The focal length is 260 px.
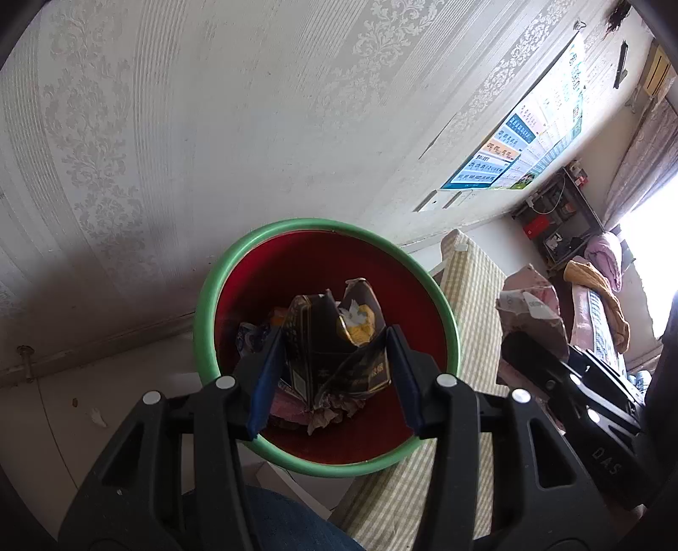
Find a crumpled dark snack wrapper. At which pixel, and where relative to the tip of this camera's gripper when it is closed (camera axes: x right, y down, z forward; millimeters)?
(335,339), offset (-1, -8, -37)

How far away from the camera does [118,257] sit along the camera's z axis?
251 mm

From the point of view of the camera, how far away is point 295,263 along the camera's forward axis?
305 mm

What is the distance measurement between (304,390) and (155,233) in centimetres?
28.2

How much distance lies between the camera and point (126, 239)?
0.238 metres

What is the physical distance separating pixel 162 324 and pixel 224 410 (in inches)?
21.29

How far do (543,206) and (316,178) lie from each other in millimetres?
2496

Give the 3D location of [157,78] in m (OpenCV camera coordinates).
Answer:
(-0.135, -0.141, 0.121)

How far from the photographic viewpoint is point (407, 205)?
0.613 m

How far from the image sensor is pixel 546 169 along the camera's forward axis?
118.9 centimetres

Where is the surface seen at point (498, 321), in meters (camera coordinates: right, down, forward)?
(0.260, 0.090, 0.358)

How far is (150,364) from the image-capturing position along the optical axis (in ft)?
1.562

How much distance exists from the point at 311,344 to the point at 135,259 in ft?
1.053

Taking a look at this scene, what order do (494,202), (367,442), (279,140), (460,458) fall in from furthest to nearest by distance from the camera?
(494,202) > (279,140) > (367,442) > (460,458)

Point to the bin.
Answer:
[326, 462]

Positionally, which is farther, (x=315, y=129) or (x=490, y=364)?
(x=490, y=364)

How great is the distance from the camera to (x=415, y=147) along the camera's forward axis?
394 millimetres

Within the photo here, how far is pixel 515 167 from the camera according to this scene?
0.803m

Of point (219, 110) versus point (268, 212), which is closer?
point (219, 110)
